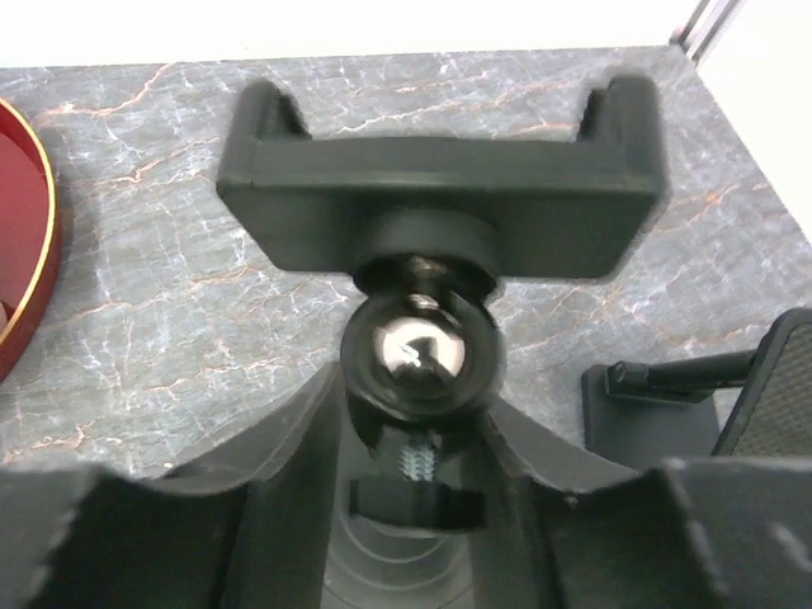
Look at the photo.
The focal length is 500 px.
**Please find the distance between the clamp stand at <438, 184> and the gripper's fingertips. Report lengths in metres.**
0.075 metres.

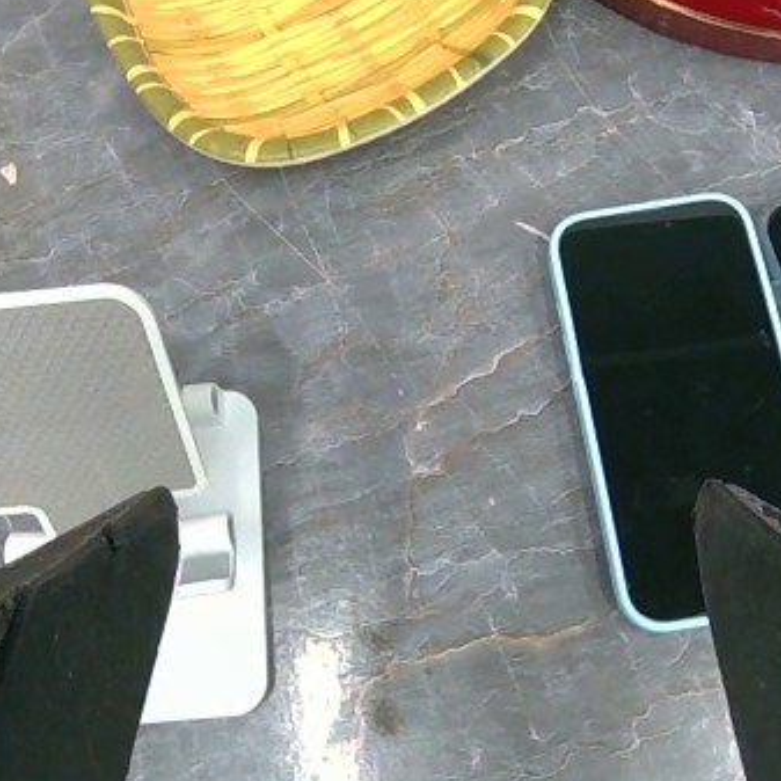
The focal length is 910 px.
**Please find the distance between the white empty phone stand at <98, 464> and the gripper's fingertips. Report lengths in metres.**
0.128 metres.

